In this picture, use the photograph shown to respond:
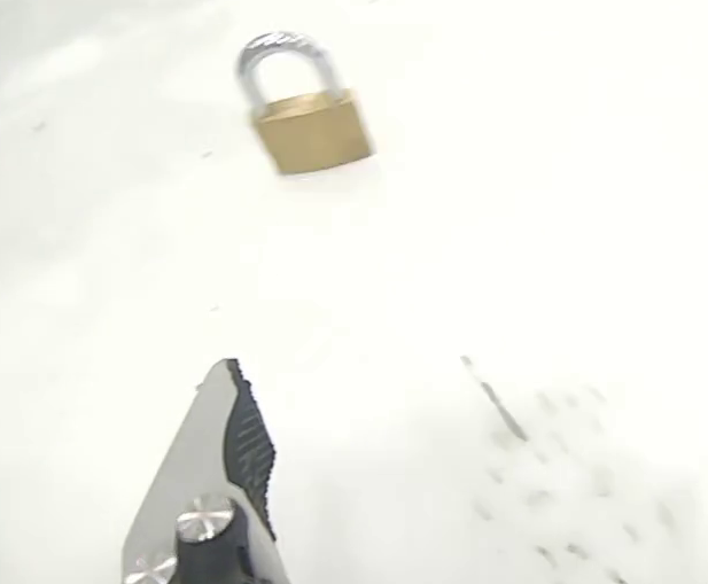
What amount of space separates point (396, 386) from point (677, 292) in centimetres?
11.3

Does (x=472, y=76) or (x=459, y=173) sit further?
(x=472, y=76)

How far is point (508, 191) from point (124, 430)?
0.18 metres

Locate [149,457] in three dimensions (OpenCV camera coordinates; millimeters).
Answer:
(-75, 61, 218)

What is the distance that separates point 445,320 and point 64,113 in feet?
0.81

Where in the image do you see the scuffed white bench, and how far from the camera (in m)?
(663, 93), 0.235 m

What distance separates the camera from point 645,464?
164 mm

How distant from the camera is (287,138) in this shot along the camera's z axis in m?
0.25

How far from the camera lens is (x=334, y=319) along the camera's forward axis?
8.81 inches

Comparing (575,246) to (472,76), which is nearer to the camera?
(575,246)

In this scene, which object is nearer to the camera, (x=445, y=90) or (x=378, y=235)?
(x=378, y=235)

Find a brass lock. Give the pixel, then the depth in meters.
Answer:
(314,132), 0.249 meters

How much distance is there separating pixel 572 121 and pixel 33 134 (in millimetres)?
280

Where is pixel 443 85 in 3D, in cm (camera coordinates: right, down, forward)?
(4.4, -10.1, 27.0)

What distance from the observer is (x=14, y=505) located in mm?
224

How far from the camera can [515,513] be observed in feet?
0.56

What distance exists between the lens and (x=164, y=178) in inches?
11.27

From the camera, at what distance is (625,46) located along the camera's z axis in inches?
10.03

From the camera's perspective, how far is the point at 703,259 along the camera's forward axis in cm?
19.2
